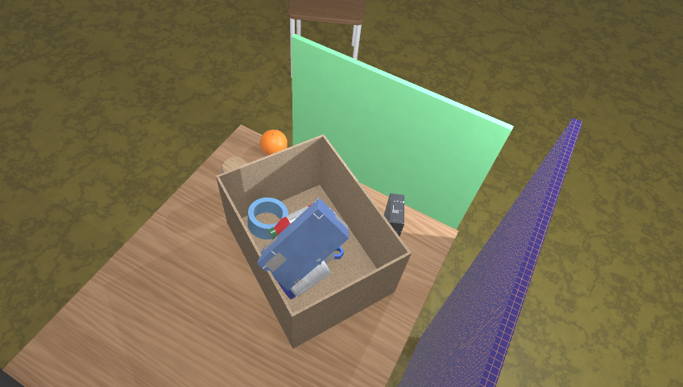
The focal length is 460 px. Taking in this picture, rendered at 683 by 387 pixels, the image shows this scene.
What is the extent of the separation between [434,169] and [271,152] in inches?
24.95

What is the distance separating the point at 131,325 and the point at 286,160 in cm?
55.0

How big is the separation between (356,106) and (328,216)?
80.2 centimetres

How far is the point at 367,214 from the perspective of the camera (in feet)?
3.759

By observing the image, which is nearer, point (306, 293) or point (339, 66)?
point (306, 293)

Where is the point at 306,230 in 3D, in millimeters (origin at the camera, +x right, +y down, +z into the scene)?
(-72, 76, 945)

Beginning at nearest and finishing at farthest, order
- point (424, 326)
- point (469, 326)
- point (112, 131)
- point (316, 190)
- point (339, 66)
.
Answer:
point (469, 326)
point (316, 190)
point (339, 66)
point (424, 326)
point (112, 131)

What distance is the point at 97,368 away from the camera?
3.426ft

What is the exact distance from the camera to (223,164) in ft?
4.035

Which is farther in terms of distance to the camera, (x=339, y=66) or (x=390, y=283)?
(x=339, y=66)

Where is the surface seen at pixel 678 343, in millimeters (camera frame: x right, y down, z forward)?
(1558, 691, 2117)

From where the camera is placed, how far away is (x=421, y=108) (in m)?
1.510

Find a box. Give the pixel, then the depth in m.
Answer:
[304, 244], 0.956 m

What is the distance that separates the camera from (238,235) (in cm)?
118.2

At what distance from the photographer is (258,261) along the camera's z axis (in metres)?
0.971

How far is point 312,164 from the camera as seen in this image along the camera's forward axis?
128.0 cm

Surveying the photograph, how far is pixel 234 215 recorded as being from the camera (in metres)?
1.085

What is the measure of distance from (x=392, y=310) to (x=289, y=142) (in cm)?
162.4
